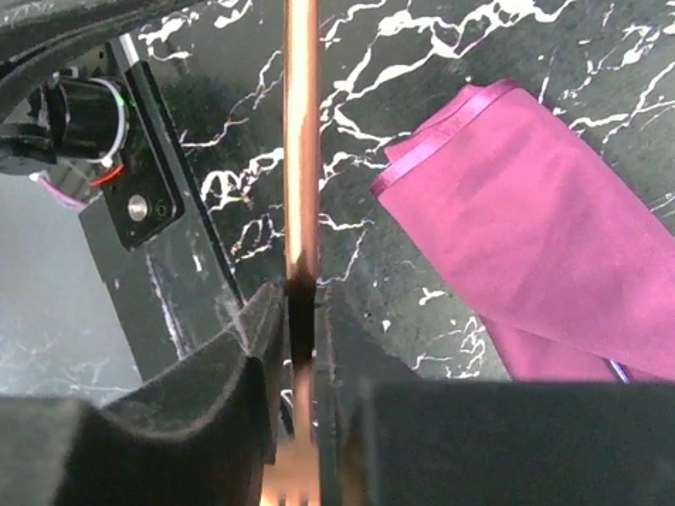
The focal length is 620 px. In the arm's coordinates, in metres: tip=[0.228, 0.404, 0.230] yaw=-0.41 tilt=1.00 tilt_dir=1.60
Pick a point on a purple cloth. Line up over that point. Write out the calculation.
Purple cloth: pixel (543, 243)
Spot straight below the gripper: (516, 251)
Error right in the image ~ 0.013 m
Error up in the image ~ 0.005 m
Image right, in the arm's axes = (cos(yaw), sin(yaw)) = (cos(-0.41), sin(-0.41)) = (0.917, -0.399)
Image up, in the arm's axes = (-sin(yaw), cos(yaw)) = (0.399, 0.917)
Move = error right * image right + error up * image up = 0.013 * (0.917, -0.399) + 0.005 * (0.399, 0.917) = (0.014, -0.001) m
Target = tip + move = (0.228, 0.404) + (0.014, -0.001) = (0.242, 0.403) m
Distance to move = sqrt(0.014**2 + (-0.001)**2) = 0.014 m
Already lined up (within 0.02 m)? 0.014 < 0.02, so yes
